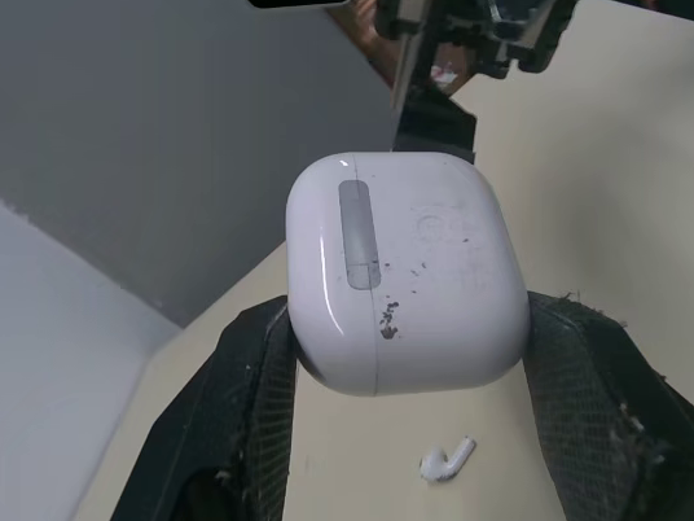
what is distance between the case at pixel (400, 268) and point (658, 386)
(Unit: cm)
That's roughly 4.2 cm.
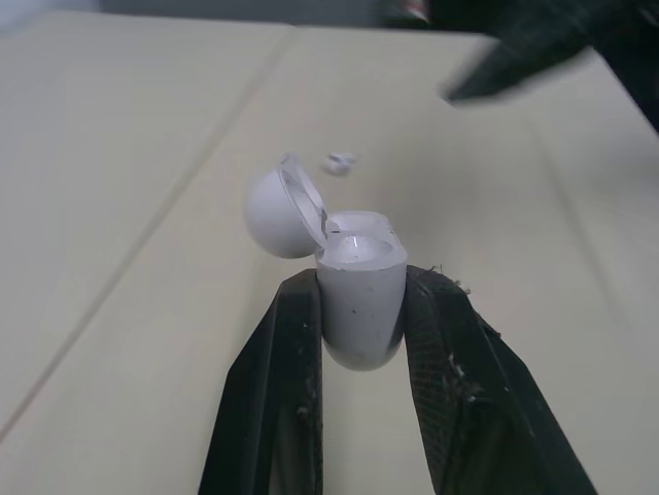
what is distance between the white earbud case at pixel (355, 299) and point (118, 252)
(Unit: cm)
That's roughly 22.9 cm.
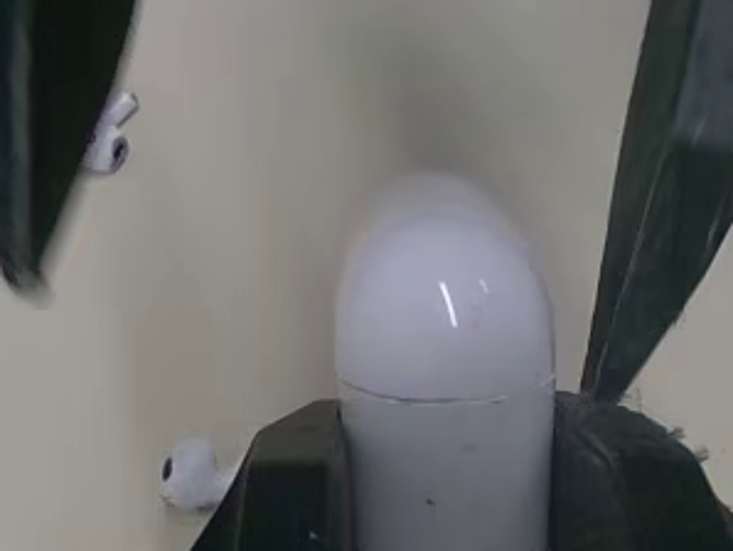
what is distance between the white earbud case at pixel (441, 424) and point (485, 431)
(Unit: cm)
That's roughly 0.4 cm.
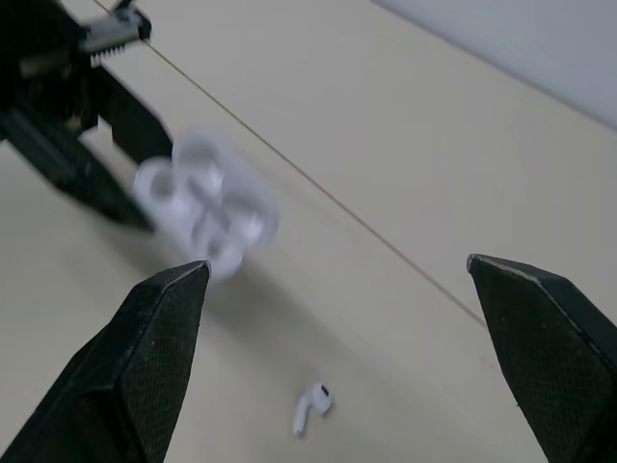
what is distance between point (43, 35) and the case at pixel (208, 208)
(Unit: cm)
That's roughly 9.2 cm.
